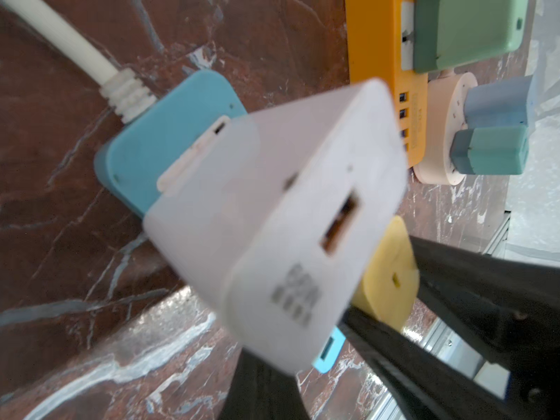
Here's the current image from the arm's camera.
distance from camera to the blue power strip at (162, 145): 3 inches
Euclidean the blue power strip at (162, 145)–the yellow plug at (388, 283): 3 inches
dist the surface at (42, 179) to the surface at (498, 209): 31 inches
